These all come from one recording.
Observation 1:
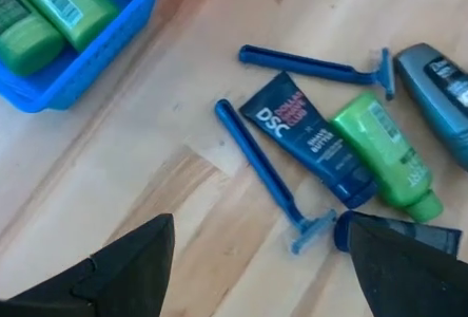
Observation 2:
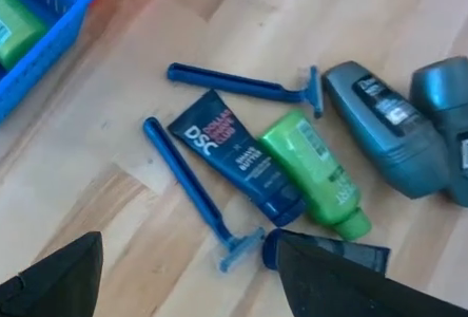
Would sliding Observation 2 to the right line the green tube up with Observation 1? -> yes
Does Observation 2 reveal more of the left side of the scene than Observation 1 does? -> no
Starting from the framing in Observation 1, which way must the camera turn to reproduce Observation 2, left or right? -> right
